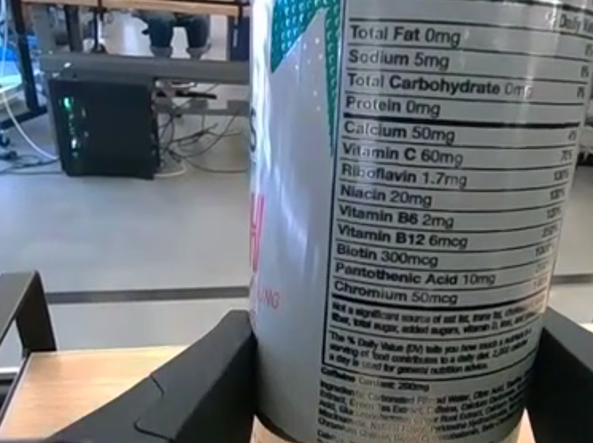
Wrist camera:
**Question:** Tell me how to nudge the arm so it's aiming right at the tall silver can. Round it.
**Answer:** right: 0cm, then up: 3cm

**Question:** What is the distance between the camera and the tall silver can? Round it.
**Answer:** 7cm

